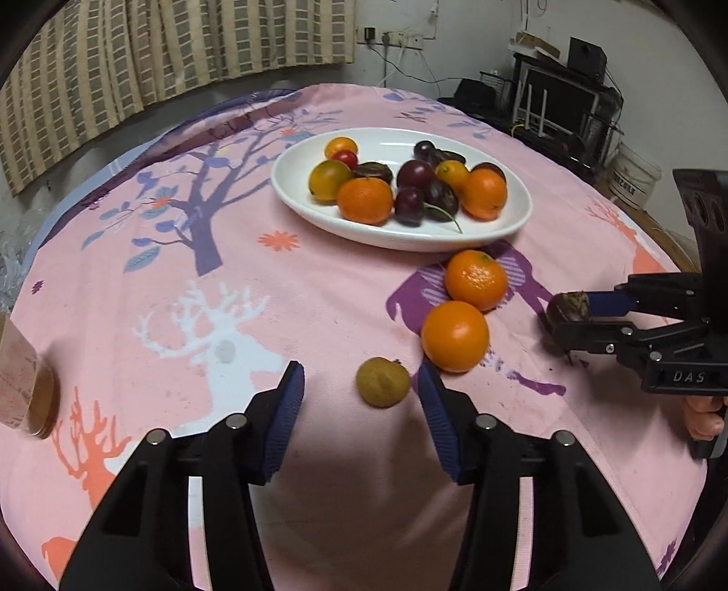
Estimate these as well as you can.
Input: Along the viewing direction, how far away is the small yellow-brown fruit at (381, 382)?
(A) 13 cm (B) 19 cm
Output: A
Input: The white oval plate at (409, 240) — depth?
(A) 17 cm (B) 3 cm (C) 9 cm (D) 5 cm
Output: A
Input: Straight-line distance, point (473, 298) to the white oval plate at (409, 240)?
(A) 10 cm (B) 3 cm (C) 1 cm (D) 5 cm
Output: D
Input: Tell me if point (152, 217) is farther away than point (461, 265).
(A) No (B) Yes
Output: B
